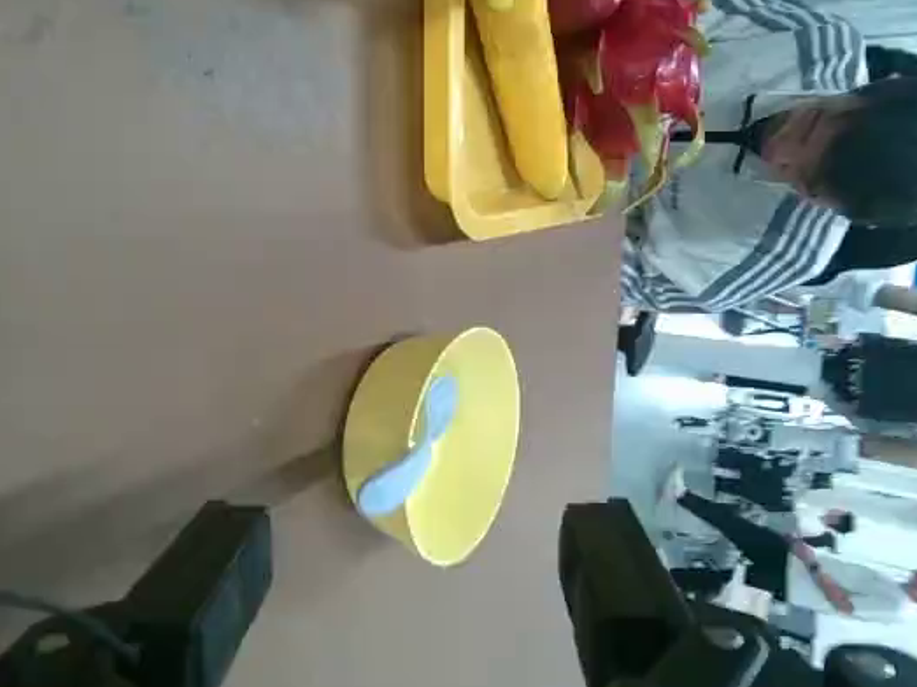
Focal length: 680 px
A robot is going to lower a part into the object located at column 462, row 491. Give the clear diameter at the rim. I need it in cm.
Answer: 10.9
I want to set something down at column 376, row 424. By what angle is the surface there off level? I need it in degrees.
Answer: 75
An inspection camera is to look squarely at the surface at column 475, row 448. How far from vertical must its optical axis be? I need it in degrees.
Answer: 64
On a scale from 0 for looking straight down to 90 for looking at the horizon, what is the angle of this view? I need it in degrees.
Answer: 61
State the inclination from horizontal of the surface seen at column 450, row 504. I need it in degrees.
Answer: 62
